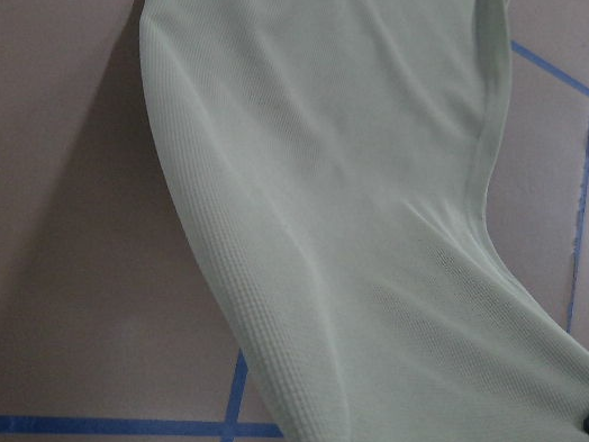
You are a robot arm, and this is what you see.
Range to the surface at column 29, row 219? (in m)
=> 0.312 m
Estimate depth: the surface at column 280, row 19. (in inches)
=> 15.2 in
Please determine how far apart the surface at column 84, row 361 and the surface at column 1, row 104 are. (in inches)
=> 6.4 in
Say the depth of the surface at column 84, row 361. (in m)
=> 0.326 m
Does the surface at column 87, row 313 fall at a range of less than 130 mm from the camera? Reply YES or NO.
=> NO
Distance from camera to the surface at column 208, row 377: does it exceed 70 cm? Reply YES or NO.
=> NO
